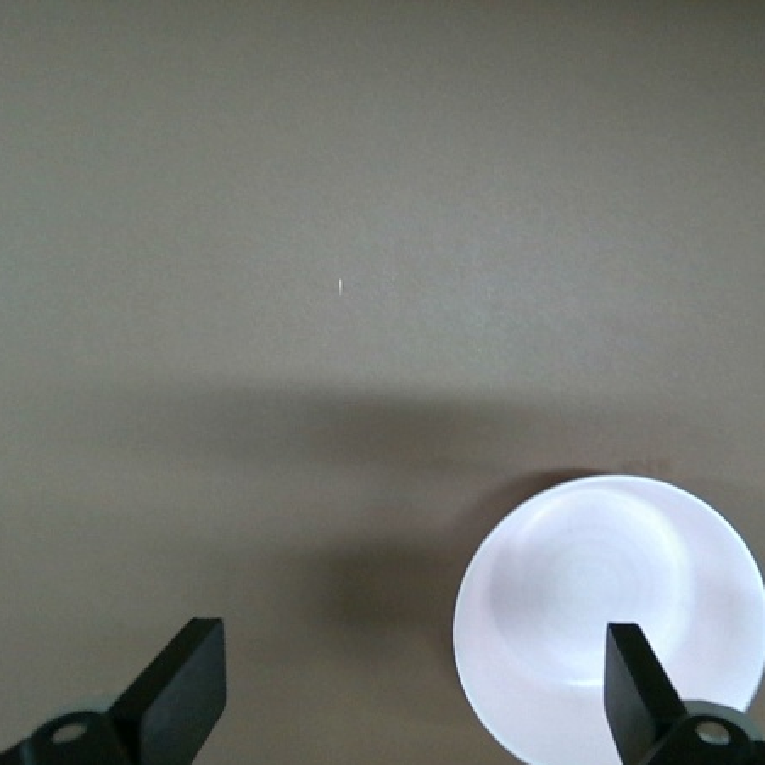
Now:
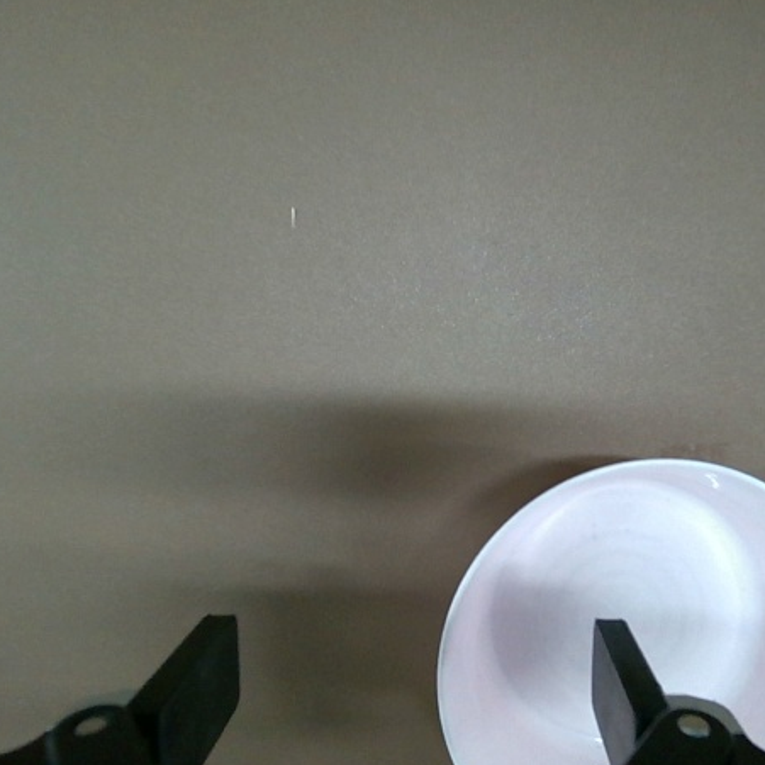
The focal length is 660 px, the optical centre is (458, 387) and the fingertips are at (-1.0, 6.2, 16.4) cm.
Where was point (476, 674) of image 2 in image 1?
[480, 632]
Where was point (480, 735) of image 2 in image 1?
[485, 679]
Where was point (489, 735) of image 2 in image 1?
[491, 679]
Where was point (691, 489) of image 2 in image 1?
[644, 495]
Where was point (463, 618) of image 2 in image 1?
[471, 589]
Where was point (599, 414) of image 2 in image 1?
[576, 435]
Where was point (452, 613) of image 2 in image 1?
[463, 586]
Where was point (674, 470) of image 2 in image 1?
[628, 481]
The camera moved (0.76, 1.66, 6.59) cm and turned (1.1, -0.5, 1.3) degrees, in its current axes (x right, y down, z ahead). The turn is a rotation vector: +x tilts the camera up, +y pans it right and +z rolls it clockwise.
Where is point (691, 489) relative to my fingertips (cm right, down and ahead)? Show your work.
In image 1: (644, 495)
Lens distortion: small
Corrected for the turn = (644, 495) rotated by (-1.1, 0.5, -1.3) degrees = (653, 504)
Disparity in x = 653 − 691 = -38 px
Pixels from centre = 653 − 458 = 195 px
Depth = (focal length × move right − pixels from centre × move ahead) ÷ disparity = (660 × 0.76 − 195 × 6.59) ÷ (-38) = (501.6 − 1285.05) ÷ (-38) = -783.45 ÷ (-38) = 20.6 cm
Right of the camera = (x − centre x) × depth ÷ focal length = (691 − 458) × 20.6 ÷ 660 = 7.3 cm
Down from the camera = (y − centre y) × depth ÷ focal length = (489 − 387) × 20.6 ÷ 660 = 3.2 cm
From the fingertips = (right, down, depth) − fingertips = (7.3, 3.2, 20.6) − (-1.0, 6.2, 16.4) = (8.3, -3.0, 4.2) cm
Between the fingers? no
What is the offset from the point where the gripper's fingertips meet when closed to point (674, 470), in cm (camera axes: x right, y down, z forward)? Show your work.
In image 1: (628, 481)
Lens distortion: small
Corrected for the turn = (628, 481) rotated by (-1.1, 0.5, -1.3) degrees = (637, 490)
Disparity in x = 637 − 674 = -37 px
Pixels from centre = 637 − 458 = 179 px
Depth = (focal length × move right − pixels from centre × move ahead) ÷ disparity = (660 × 0.76 − 179 × 6.59) ÷ (-37) = (501.6 − 1179.61) ÷ (-37) = -678.01 ÷ (-37) = 18.3 cm
Right of the camera = (x − centre x) × depth ÷ focal length = (674 − 458) × 18.3 ÷ 660 = 6.0 cm
Down from the camera = (y − centre y) × depth ÷ focal length = (470 − 387) × 18.3 ÷ 660 = 2.3 cm
From the fingertips = (right, down, depth) − fingertips = (6.0, 2.3, 18.3) − (-1.0, 6.2, 16.4) = (7.0, -3.9, 1.9) cm
Between the fingers? no
